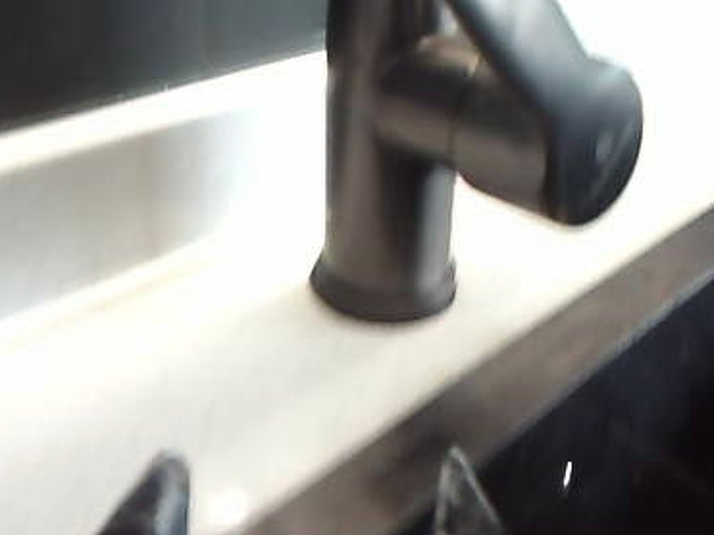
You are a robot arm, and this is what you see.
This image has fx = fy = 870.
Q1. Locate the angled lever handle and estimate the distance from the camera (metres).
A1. (x=537, y=72), 0.19 m

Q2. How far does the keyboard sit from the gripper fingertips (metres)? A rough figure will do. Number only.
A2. not in view

